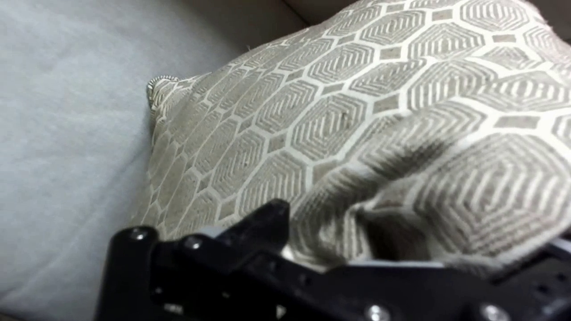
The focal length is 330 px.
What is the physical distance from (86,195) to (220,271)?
0.446 m

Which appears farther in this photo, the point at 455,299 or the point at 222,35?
the point at 222,35

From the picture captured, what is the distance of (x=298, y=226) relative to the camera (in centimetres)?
12.5

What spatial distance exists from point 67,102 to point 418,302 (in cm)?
49.1

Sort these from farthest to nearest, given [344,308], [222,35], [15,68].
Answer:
[222,35] > [15,68] > [344,308]

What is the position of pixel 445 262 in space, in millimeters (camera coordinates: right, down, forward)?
(45, 29, 93)

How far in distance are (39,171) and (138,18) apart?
0.802 feet

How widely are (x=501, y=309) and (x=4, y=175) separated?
20.68 inches

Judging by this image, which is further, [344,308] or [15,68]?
[15,68]

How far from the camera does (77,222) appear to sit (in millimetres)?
449

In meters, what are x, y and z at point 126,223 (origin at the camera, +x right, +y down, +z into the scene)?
(-0.234, 0.090, 0.473)

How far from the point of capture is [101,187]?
458 millimetres

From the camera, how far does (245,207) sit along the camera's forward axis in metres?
0.175

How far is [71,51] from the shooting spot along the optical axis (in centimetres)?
42.7

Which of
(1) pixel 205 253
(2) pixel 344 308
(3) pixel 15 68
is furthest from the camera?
(3) pixel 15 68

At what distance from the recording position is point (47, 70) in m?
0.419

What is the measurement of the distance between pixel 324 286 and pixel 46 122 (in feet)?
1.565

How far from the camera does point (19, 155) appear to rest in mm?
414

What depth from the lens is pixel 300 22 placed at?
548 millimetres

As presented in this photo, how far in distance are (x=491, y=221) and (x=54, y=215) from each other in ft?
1.664

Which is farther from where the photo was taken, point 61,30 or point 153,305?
point 61,30

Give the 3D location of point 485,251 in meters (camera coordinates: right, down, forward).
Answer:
(0.055, 0.025, 0.092)

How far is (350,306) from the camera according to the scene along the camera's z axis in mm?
71
